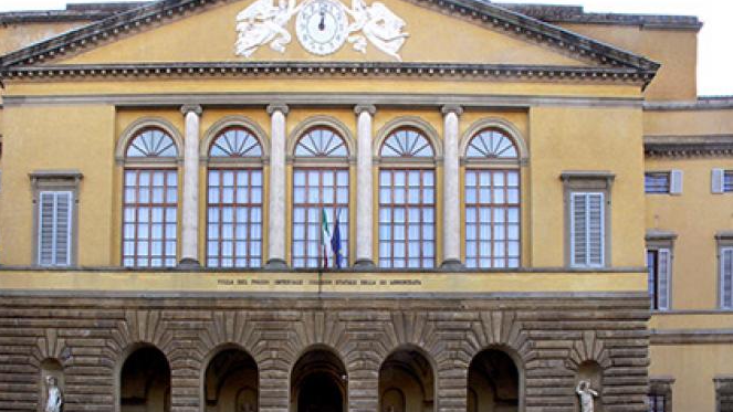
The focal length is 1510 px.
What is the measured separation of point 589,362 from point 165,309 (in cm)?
1219

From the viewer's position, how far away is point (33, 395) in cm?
4243

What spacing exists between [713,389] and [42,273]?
70.5 ft

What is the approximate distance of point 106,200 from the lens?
4313cm

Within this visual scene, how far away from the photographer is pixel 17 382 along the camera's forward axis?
139 ft

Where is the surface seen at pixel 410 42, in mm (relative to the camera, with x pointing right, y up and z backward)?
(1271, 4717, -43812)

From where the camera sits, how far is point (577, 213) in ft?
143

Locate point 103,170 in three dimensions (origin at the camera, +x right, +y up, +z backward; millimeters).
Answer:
(-7564, 1019, -43297)

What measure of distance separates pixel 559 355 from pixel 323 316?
22.2 ft

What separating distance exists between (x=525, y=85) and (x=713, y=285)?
10.3 m

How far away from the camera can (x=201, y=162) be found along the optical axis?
43494mm

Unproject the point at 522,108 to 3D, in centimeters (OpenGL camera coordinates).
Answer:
(449, 280, -4388)

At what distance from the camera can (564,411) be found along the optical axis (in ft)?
140

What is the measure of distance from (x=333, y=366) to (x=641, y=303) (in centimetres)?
942

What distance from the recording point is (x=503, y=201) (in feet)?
144

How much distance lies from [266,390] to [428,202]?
7.14 metres

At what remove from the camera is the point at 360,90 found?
1714 inches

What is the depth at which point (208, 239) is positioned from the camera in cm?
4339
